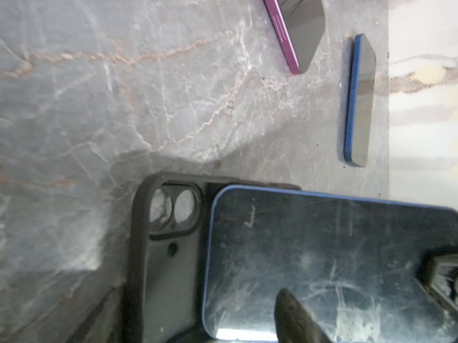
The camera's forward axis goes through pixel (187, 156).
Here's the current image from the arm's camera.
Operator: Position of the blue-edged phone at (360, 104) w.r.t. the fingertips, camera axes x right, y down, z forward, in inches.
Robot: [7.8, -4.3, 8.1]
